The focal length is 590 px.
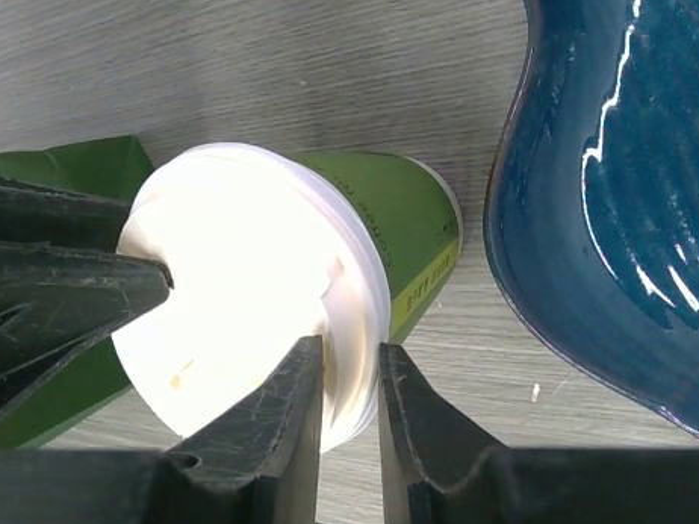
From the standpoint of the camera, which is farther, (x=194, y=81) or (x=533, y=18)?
(x=194, y=81)

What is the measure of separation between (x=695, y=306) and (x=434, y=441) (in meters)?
0.15

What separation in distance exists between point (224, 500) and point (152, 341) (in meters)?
0.13

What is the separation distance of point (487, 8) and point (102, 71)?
7.91 inches

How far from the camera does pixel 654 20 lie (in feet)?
0.59

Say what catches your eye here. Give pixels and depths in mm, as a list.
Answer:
- green cup (406, 215): 177 mm
- white lid (238, 276): 148 mm
- blue dish (677, 184): 190 mm

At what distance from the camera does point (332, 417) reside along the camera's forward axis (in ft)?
0.46

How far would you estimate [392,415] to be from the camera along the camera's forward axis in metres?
0.09

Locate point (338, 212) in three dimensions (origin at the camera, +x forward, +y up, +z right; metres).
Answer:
(0.136, 0.011, -0.003)

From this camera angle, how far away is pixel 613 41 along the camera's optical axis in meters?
0.18

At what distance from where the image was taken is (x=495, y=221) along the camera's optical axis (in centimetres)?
20.1

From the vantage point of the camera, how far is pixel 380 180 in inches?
7.03

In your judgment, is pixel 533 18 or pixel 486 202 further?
pixel 486 202

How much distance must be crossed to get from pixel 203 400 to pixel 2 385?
5.0 cm

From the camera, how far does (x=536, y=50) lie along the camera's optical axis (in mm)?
181

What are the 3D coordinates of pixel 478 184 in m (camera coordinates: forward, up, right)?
(0.232, 0.030, 0.051)

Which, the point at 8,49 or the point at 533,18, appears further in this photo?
the point at 8,49

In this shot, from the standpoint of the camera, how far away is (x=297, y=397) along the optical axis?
0.339 ft
